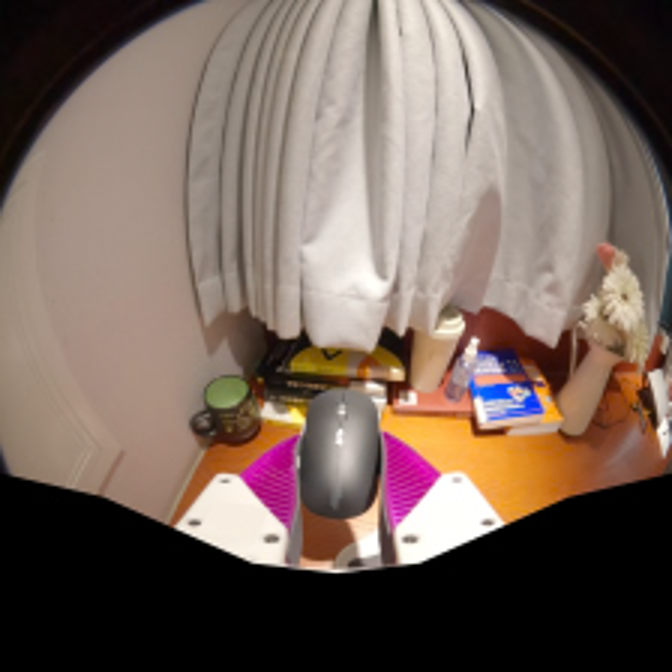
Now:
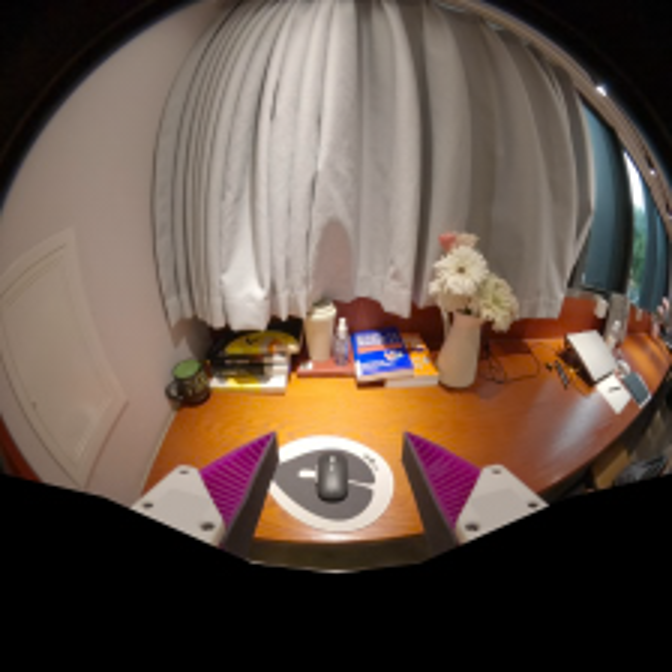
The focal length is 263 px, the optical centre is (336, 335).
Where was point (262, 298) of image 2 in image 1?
[380, 296]
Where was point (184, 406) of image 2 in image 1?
[219, 443]
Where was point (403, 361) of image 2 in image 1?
[531, 401]
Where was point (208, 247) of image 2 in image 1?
[285, 193]
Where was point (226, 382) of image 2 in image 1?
[286, 413]
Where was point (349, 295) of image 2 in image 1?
[477, 304]
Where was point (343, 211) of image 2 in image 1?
[502, 180]
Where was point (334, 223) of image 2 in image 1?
[492, 195]
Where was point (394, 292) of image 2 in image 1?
[546, 310]
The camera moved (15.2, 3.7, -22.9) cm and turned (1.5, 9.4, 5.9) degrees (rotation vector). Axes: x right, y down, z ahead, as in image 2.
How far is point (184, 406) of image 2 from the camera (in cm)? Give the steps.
In image 1: (219, 443)
Lens distortion: too large to triangulate
Depth ≈ 60.4 cm
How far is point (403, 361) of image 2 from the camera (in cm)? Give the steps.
In image 1: (531, 401)
Lens distortion: too large to triangulate
Depth ≈ 67.8 cm
